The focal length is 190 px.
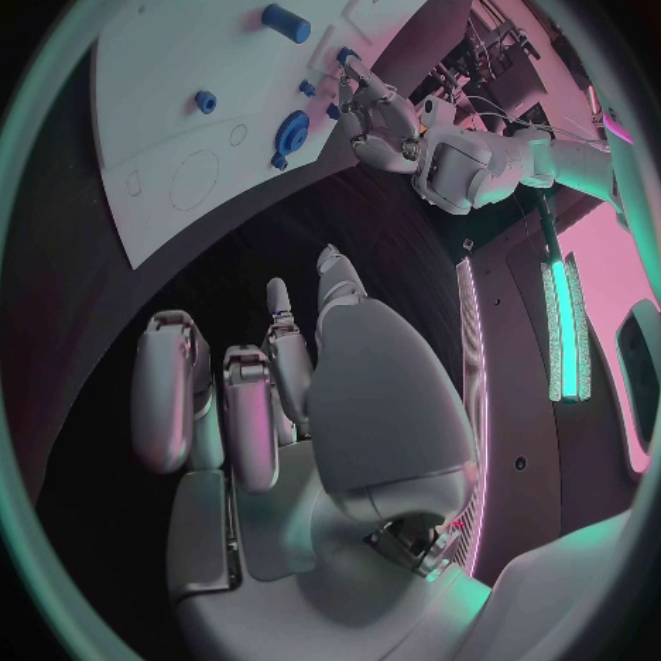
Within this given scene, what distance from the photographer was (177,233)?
0.185 m

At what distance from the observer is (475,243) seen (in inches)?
85.83

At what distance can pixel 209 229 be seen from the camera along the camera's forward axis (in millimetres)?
248

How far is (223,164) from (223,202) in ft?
0.245

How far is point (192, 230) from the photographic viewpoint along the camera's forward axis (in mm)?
213

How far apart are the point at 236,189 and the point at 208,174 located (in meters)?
0.072

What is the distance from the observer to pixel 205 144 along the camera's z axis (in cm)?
12.7

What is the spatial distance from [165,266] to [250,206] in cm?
18.1

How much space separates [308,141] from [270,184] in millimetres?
97

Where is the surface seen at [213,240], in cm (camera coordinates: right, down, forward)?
(-20.1, -12.4, 27.9)

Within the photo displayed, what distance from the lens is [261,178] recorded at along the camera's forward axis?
0.853 ft

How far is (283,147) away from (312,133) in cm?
9.4

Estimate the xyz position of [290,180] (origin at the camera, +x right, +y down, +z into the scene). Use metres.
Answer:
(-0.089, -0.269, 0.369)

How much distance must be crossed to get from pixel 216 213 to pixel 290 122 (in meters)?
0.152

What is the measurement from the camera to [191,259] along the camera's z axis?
249mm

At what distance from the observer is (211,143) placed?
13.1cm

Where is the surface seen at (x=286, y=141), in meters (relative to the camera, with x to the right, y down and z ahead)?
(-0.063, -0.215, 0.217)

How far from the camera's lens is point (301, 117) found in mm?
200
